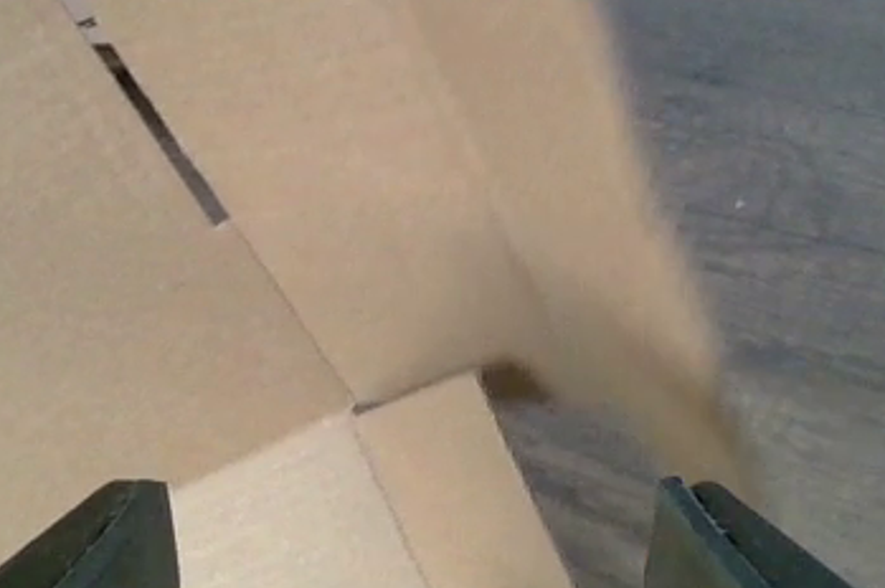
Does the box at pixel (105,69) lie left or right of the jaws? left
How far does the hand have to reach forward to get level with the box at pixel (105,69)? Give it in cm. about 11.0 cm
